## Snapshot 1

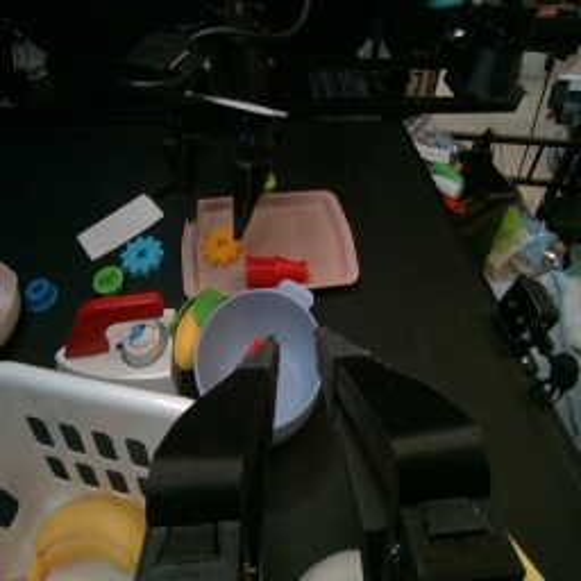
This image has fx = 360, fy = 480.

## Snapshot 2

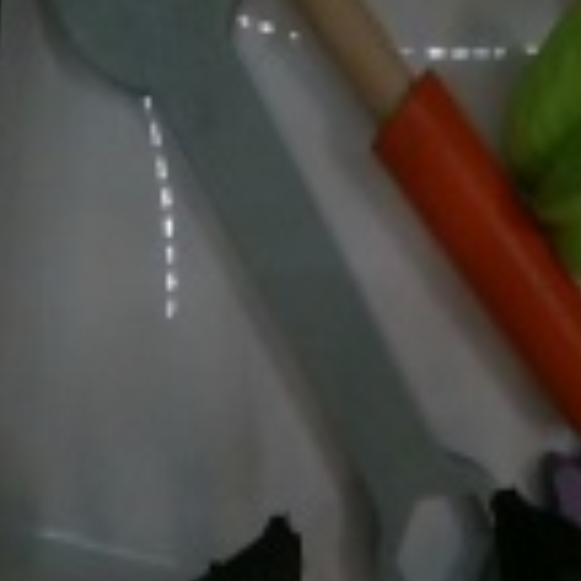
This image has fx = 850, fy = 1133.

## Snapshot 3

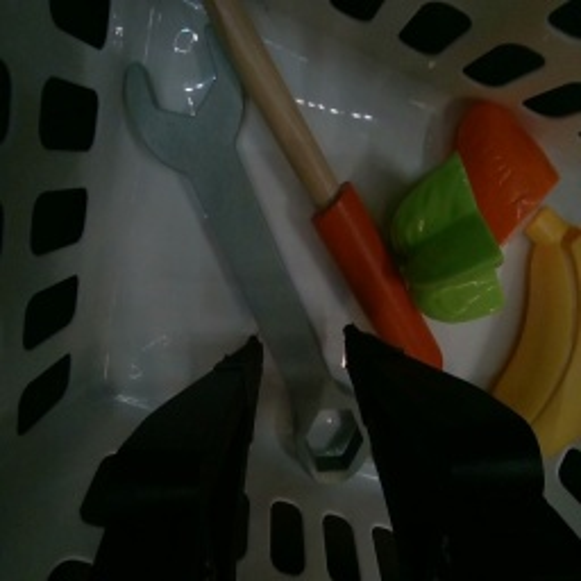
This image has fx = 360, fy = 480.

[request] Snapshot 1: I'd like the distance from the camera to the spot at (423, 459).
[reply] About 2.8 in.
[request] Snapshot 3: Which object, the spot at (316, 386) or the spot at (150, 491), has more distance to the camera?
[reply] The spot at (316, 386).
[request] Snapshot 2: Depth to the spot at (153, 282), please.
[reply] About 8.6 in.
